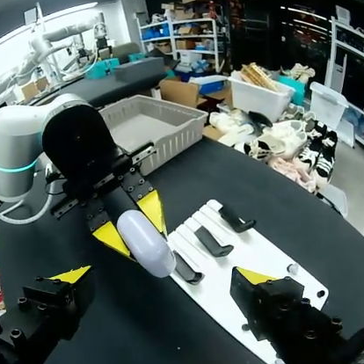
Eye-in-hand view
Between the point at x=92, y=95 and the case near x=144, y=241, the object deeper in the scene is the point at x=92, y=95.
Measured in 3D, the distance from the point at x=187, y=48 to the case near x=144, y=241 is 4117 millimeters.
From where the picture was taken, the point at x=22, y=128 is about 198 millimeters away.
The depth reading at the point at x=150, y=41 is 3631 millimeters.
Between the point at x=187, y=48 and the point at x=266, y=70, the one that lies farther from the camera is the point at x=187, y=48.
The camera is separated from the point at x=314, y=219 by 317 millimeters.
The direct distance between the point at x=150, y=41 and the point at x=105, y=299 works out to 5080 millimeters.
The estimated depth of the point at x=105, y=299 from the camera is 239 millimeters.
